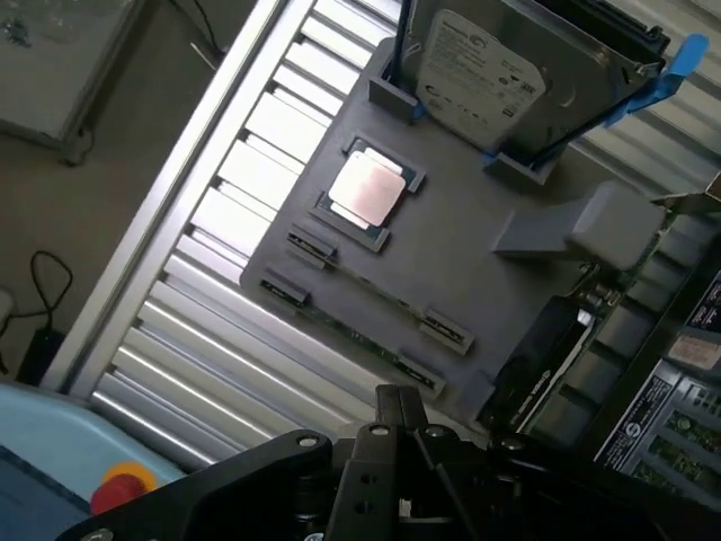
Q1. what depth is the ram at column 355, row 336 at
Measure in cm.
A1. 31.6

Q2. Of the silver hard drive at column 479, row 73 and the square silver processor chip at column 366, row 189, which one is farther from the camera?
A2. square silver processor chip

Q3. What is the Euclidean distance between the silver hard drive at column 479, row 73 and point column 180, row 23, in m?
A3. 1.192

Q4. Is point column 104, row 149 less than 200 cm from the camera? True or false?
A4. true

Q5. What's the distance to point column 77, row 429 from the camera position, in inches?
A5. 11.4

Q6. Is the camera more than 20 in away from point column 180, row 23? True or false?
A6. true

